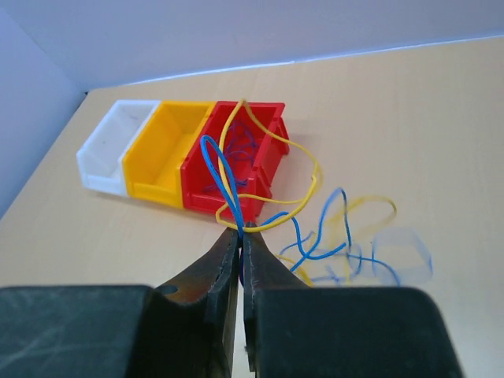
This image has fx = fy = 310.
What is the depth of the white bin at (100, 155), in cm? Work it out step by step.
Physical size ≈ 18.4 cm
Edges: (96, 190), (128, 100)
Size in the image = sqrt((128 - 96)^2 + (190 - 100)^2) = 96 px
Depth = focal length * physical size / size in the image = 310 * 18.4 / 96 = 59.4 cm
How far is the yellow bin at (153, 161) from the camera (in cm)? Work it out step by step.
Physical size ≈ 18.0 cm
Edges: (147, 199), (178, 101)
Size in the image = sqrt((178 - 147)^2 + (199 - 101)^2) = 103 px
Depth = focal length * physical size / size in the image = 310 * 18.0 / 103 = 54.2 cm
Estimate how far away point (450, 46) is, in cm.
52.7
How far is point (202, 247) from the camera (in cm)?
46.3
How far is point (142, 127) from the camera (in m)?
0.54
